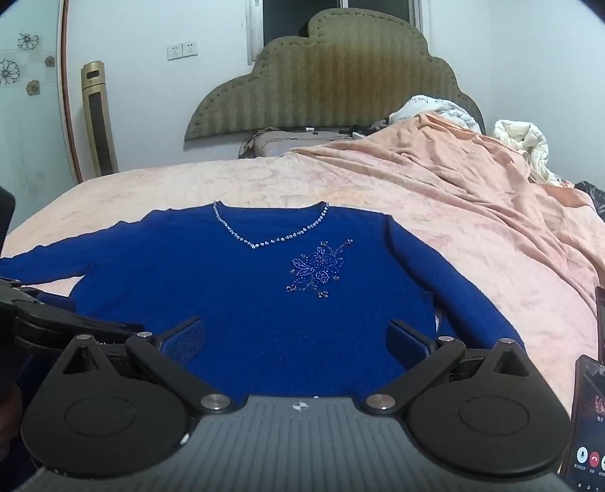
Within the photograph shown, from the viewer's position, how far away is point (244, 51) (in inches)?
48.18

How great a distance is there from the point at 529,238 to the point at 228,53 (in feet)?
5.11

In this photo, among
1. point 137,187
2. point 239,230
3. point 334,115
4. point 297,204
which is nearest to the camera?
point 239,230

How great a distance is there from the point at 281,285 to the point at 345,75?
4.998 ft

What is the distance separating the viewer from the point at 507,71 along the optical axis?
1356 millimetres

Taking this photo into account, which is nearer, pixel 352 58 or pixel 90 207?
pixel 90 207

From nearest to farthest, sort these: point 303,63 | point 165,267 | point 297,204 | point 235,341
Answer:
point 235,341, point 165,267, point 297,204, point 303,63

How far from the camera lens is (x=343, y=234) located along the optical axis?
0.38 m

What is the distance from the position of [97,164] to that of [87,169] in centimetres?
32.6

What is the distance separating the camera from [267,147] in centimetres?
109.3

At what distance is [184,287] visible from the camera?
289mm

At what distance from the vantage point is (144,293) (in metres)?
0.28

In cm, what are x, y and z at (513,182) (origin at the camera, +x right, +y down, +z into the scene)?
(47.7, -15.9, 47.9)

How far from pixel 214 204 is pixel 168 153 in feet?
3.94

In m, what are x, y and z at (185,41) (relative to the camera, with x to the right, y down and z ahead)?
(-0.609, -1.141, 1.102)

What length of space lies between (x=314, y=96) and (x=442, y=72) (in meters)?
0.96

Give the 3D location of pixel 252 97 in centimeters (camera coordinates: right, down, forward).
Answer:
(-24.8, -83.8, 132.8)

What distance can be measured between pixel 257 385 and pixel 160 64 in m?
1.62

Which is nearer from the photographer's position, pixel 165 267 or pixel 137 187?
pixel 165 267

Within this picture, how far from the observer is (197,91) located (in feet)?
4.15

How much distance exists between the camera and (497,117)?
1.63 m

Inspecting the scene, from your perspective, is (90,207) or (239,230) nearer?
(239,230)

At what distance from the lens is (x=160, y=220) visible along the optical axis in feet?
1.39
